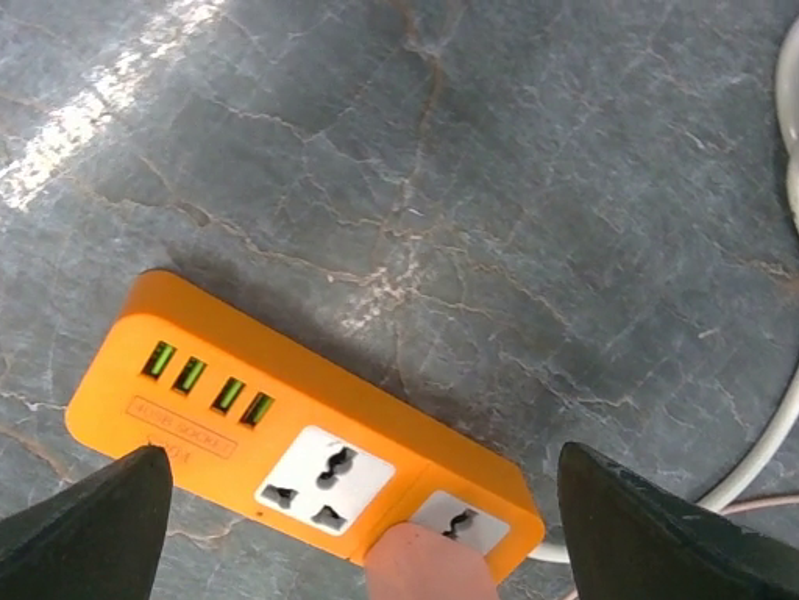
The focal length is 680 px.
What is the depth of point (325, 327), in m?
0.222
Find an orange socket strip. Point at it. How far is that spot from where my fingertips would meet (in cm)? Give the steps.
Where the fingertips would meet: at (360, 462), depth ≈ 14.9 cm
Orange socket strip: at (287, 438), depth ≈ 20.4 cm
Ahead = object depth - fingertip depth = 20.4 - 14.9 = 5.5 cm
Right of the fingertips ≈ -2.3 cm
Down from the fingertips ≈ 0.0 cm
Distance = √(ahead² + right² + down²) = √(5.5² + (-2.3)² + 0.0²) = 6.0 cm
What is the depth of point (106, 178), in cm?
19.2
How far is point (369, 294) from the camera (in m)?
0.218
